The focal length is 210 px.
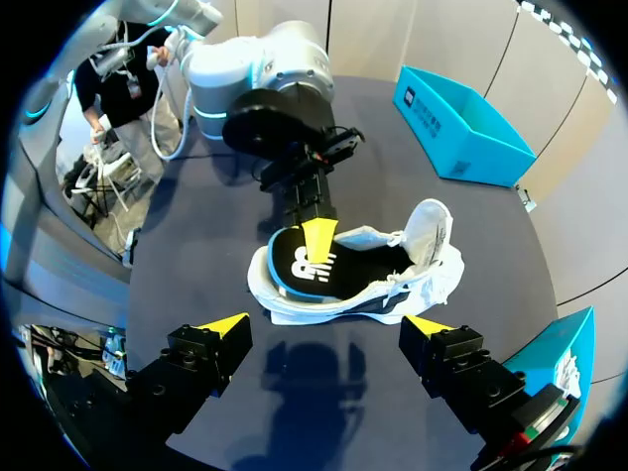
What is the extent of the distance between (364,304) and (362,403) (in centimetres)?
15.1

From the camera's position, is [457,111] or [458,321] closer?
[458,321]

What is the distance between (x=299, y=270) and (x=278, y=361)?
0.153 meters

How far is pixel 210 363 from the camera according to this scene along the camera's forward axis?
62mm

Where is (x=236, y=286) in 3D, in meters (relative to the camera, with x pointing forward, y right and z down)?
(0.282, -0.113, 0.072)

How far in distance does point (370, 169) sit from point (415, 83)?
1.021ft

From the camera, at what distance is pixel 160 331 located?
0.241 meters

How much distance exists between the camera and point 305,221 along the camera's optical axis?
0.589 feet

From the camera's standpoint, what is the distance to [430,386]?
0.061 m

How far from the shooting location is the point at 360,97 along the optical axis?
550 mm

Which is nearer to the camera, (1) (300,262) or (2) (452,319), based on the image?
(1) (300,262)

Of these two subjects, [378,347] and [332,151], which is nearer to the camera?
[332,151]

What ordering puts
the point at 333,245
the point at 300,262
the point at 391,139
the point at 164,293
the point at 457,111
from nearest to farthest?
the point at 300,262 < the point at 333,245 < the point at 164,293 < the point at 391,139 < the point at 457,111

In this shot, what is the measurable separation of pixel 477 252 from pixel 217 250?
0.463m

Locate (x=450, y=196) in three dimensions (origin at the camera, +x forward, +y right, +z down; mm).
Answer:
(366, 285, -84)

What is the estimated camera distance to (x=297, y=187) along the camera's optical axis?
0.197 metres

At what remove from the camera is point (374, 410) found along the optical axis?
0.199m

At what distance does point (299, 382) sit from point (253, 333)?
0.293ft

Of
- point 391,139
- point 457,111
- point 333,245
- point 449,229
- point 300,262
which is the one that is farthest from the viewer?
point 457,111

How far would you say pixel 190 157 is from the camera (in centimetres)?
41.6

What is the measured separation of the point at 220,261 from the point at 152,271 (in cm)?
14.8

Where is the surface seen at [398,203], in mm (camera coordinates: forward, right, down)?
(352, 151, -58)

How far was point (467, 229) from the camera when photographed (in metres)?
0.329
